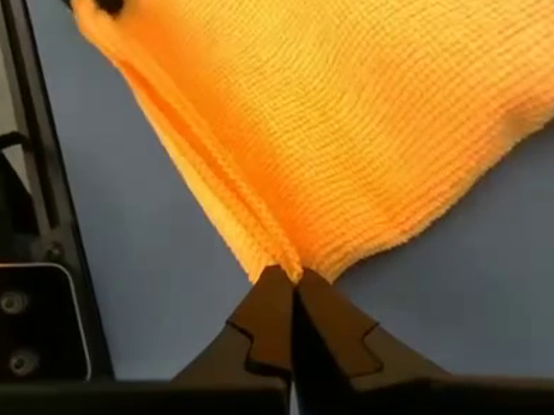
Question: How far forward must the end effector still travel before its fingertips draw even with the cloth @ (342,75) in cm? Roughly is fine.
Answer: 3

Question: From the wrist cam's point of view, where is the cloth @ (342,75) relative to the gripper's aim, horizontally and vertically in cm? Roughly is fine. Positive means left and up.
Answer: (-2, +5)

